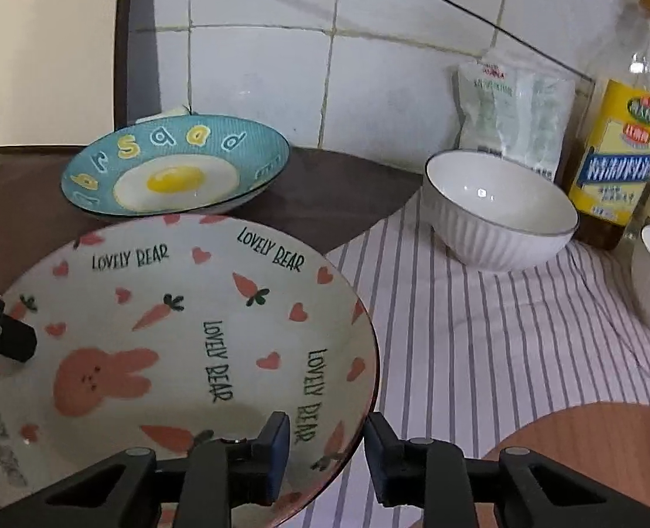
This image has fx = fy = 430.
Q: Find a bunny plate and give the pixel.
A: [191, 341]
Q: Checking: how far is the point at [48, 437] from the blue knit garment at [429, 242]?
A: This image doesn't seem to have a blue knit garment in it.
